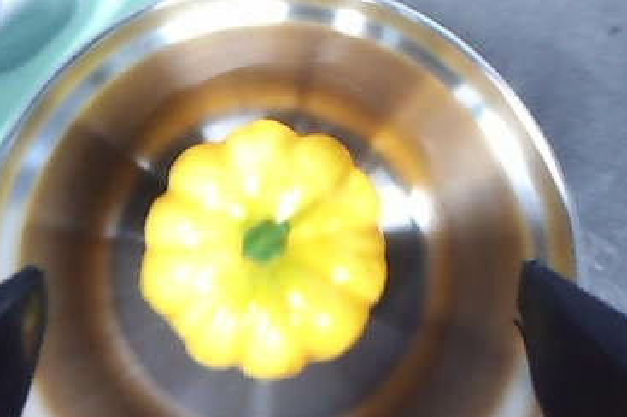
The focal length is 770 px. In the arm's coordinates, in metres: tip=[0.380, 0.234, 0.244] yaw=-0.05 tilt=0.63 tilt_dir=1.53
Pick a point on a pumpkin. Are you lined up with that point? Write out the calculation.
Pumpkin: pixel (265, 248)
Where the gripper would land if lowered straight down: (282, 299)
Gap right in the picture ≈ -0.006 m
Gap up in the picture ≈ 0.015 m
Picture right, in the arm's axes = (cos(yaw), sin(yaw)) = (cos(-0.05), sin(-0.05)) = (0.999, -0.050)
Picture up, in the arm's axes = (-sin(yaw), cos(yaw)) = (0.050, 0.999)
Move = gap right × picture right + gap up × picture up = -0.006 × (0.999, -0.050) + 0.015 × (0.050, 0.999) = (-0.005, 0.015) m
Target = tip + move = (0.380, 0.234) + (-0.005, 0.015) = (0.375, 0.249) m
Length of the move = √((-0.005)² + 0.015²) = 0.016 m
Lined up (within 0.02 m)? 0.016 < 0.02, so yes
